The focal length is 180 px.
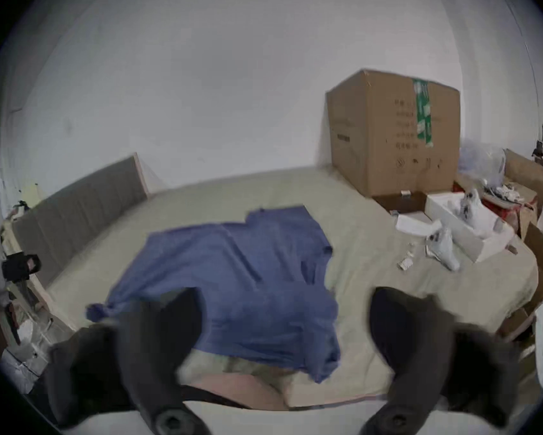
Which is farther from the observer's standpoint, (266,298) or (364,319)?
(266,298)

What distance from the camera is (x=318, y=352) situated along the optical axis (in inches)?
8.68

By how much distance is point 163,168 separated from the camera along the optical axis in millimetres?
1264

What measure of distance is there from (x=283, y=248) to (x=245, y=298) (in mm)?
172

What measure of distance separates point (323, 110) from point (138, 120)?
1.417 meters

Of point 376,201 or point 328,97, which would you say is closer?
point 376,201

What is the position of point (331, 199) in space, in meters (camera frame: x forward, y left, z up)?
(0.694, -0.237, 0.070)

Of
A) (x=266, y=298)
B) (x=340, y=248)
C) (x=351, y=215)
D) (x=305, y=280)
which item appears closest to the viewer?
(x=266, y=298)

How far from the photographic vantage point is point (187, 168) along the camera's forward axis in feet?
4.143

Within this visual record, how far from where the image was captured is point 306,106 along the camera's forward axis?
102.7 cm

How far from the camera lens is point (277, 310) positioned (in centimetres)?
30.8

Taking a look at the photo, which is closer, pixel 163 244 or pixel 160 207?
pixel 163 244

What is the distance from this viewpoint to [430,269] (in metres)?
0.302

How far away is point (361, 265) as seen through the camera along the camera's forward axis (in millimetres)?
376

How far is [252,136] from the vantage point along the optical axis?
3.742ft

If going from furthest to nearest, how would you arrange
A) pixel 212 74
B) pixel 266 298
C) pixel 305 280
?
pixel 212 74 → pixel 305 280 → pixel 266 298

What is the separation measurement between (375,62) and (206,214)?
4.724 feet

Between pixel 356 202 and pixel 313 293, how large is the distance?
45.3 centimetres

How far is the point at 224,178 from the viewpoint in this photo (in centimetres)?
128.0

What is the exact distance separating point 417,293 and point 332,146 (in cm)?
106.2

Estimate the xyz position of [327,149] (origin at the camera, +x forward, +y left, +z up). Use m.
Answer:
(1.158, -0.385, 0.471)

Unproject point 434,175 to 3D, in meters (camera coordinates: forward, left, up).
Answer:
(0.579, -0.728, 0.182)

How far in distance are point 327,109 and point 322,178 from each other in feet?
1.701
